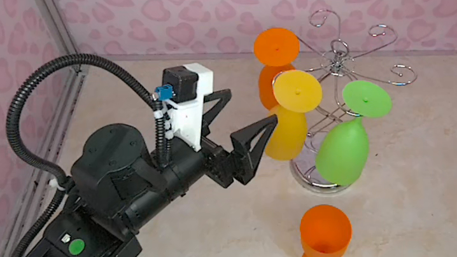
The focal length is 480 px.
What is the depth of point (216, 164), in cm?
53.0
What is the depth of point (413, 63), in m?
1.228
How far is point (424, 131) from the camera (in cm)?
108.3
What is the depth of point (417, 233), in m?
0.926
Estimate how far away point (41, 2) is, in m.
1.091
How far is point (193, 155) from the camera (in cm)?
53.4
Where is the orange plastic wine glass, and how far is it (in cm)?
(325, 230), 76.8 cm
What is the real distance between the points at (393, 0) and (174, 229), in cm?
71.9
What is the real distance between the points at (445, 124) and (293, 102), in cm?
53.5
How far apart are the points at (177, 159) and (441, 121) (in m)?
0.756
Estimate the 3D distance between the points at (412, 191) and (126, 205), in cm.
66.6
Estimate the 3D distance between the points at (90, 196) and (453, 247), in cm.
71.6
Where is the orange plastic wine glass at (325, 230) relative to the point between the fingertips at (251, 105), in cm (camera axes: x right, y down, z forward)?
11.0, 20.4, 15.7
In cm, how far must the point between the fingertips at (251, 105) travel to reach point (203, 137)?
10.4
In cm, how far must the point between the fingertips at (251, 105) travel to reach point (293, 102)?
11.3
